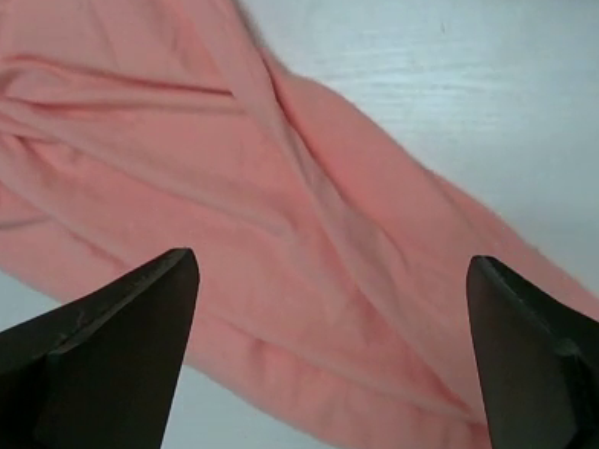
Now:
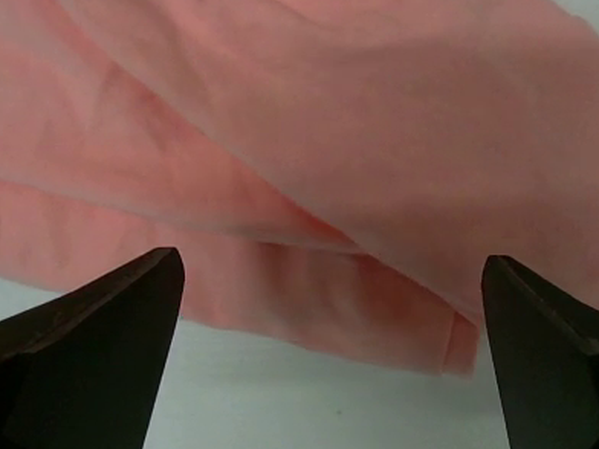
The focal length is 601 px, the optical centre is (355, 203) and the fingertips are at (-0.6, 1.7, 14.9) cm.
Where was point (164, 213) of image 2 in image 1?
[358, 378]
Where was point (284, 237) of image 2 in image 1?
[426, 403]
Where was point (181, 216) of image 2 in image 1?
[366, 381]
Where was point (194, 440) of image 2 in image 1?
out of view
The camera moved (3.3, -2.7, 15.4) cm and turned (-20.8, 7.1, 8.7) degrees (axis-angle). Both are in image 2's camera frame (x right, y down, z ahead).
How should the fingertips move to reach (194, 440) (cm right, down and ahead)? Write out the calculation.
Same point in image 1: out of view, so can't triangulate
Depth by eye: about 23.9 cm
Right of the camera = (x - centre x) * depth / focal length = (194 - 355) * 23.9 / 601 = -6.4 cm
Down from the camera = (y - centre y) * depth / focal length = (440 - 203) * 23.9 / 601 = 9.4 cm
Offset = (right, down, depth) - fingertips = (-6.4, 9.4, 23.9) - (-0.6, 1.7, 14.9) = (-5.8, 7.7, 9.0) cm
Between the fingers? no
